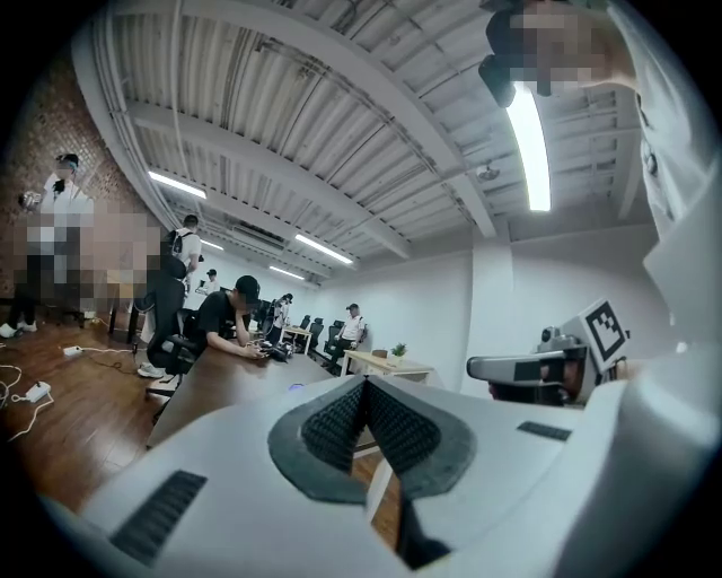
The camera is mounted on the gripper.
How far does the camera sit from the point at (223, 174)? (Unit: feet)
7.0 feet
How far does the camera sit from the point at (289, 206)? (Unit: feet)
9.5 feet
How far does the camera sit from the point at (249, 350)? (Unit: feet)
2.9 feet
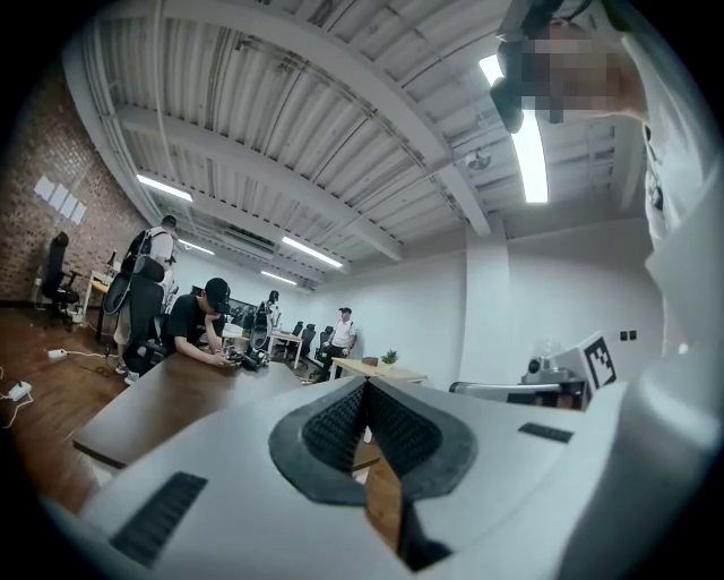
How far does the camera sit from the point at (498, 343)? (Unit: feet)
4.9 feet
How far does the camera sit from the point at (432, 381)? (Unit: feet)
7.0 feet
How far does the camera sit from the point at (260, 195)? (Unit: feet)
8.1 feet
